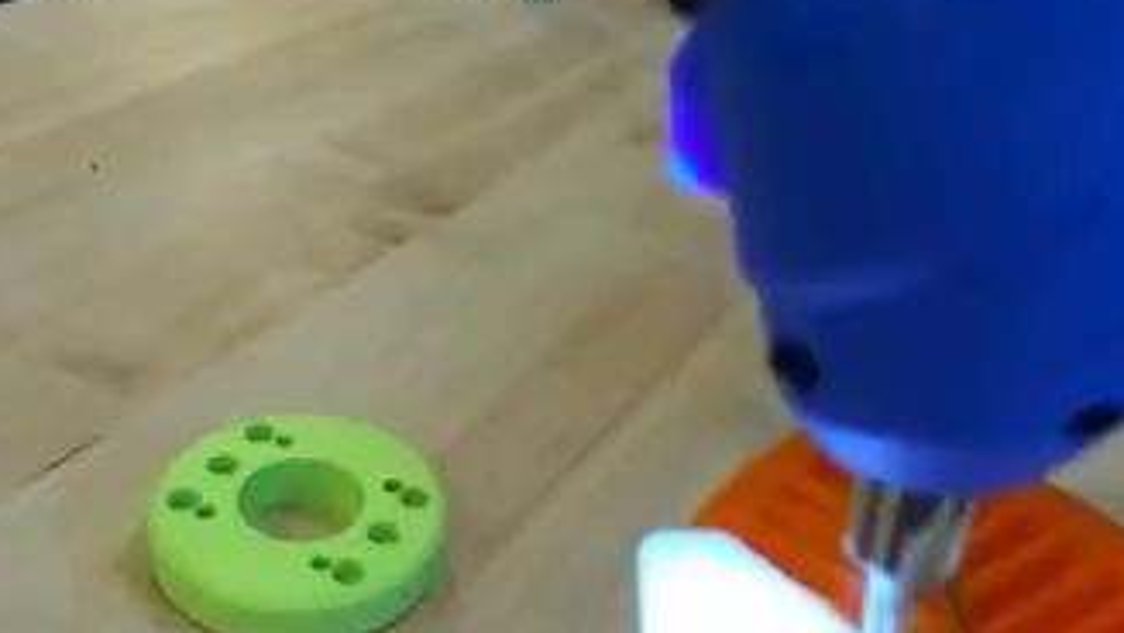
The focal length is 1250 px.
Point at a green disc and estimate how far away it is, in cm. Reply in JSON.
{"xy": [293, 514], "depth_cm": 39.8}
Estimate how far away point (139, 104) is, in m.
0.62
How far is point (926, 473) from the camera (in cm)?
10.4
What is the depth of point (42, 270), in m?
0.49
